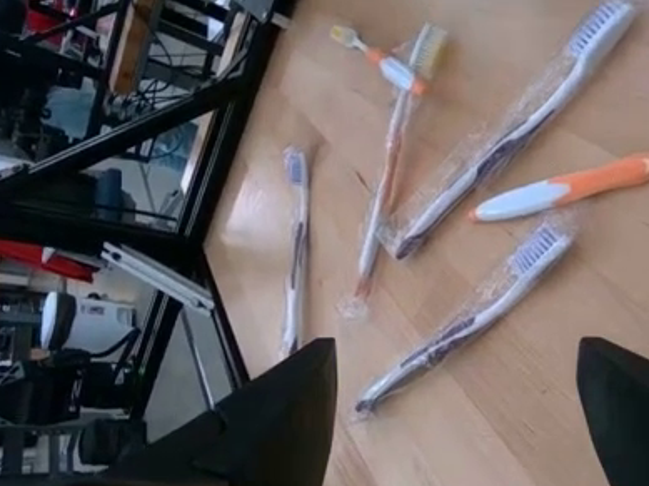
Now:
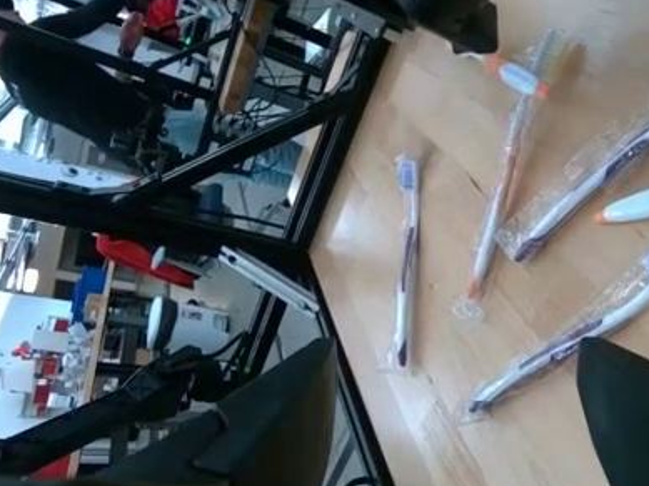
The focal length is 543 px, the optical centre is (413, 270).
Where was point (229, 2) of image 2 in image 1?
out of view
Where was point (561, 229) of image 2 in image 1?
[439, 227]
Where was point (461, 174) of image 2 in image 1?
[348, 169]
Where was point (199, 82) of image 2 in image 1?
[86, 59]
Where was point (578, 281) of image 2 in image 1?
[454, 279]
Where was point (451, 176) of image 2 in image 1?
[339, 170]
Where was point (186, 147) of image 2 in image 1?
[73, 130]
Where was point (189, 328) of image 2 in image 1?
[90, 323]
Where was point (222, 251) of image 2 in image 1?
[105, 248]
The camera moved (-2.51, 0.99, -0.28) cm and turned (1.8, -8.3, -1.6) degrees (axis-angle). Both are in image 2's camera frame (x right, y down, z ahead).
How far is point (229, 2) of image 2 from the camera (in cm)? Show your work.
Same point in image 1: out of view, so can't triangulate
Estimated depth ≈ 185.8 cm
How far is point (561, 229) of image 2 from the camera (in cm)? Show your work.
Same point in image 1: (439, 227)
Lens distortion: small
With the camera's turn undone = (439, 227) rotated by (-1.8, 8.3, 1.6) degrees = (520, 245)
Disparity in x = 520 − 561 = -41 px
Pixels from centre = 520 − 413 = 107 px
Depth = (focal length × move right − pixels from centre × move ahead) / disparity = (543 × (-2.51) − 107 × (-0.28)) / (-41) = (-1362.93 − (-29.96)) / (-41) = -1332.97 / (-41) = 32.5 cm
